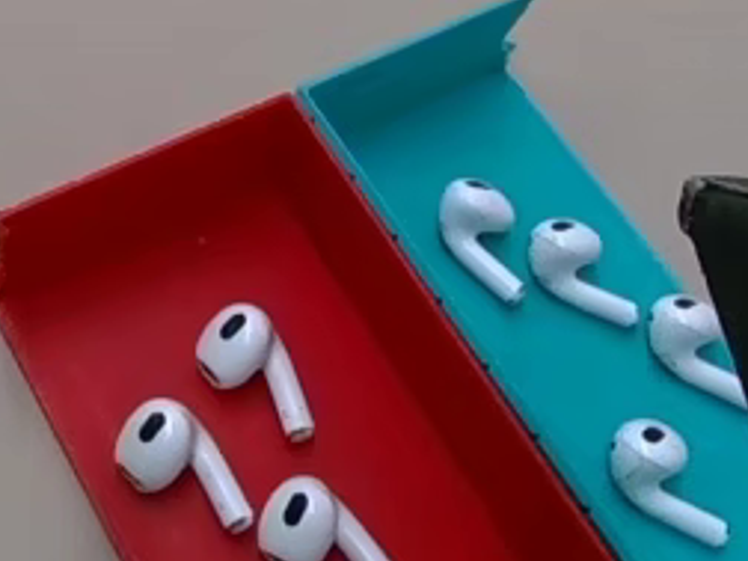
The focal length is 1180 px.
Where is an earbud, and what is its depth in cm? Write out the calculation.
Pixel: (645, 449)
Edges: (628, 422), (687, 535)
Apparent size = √((687 - 628)² + (535 - 422)²) = 127 px
Real size ≈ 2.6 cm
Depth = focal length × real size / apparent size = 1180 × 2.6 / 127 = 24.2 cm
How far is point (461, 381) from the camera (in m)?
0.234
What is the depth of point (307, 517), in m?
0.222
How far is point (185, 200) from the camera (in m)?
0.259
